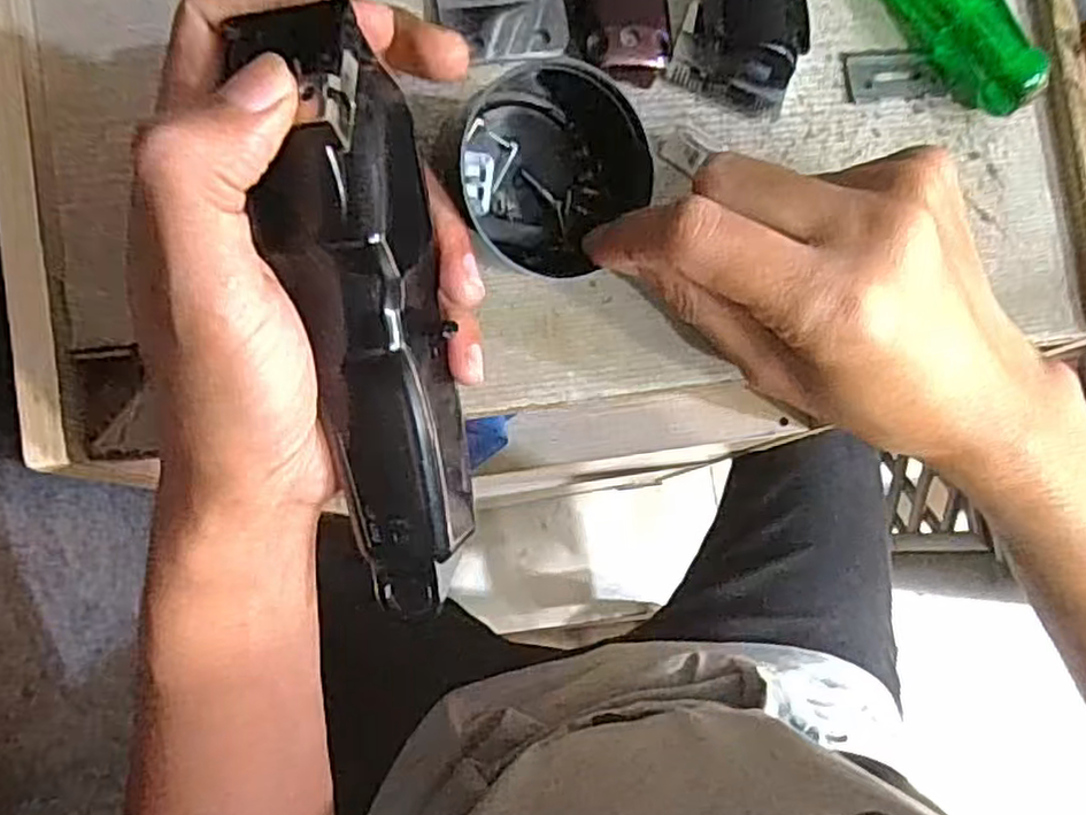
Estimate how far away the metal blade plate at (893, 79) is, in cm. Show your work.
Edge pixels: (844, 85), (937, 78)
Actual span ≈ 3.6 cm
Span in the image = √((937 - 844)² + (85 - 78)²) = 93 px
Focal length ≈ 790 px
Distance from the camera = focal length · actual span / span in the image = 790 · 3.6 / 93 = 30.6 cm
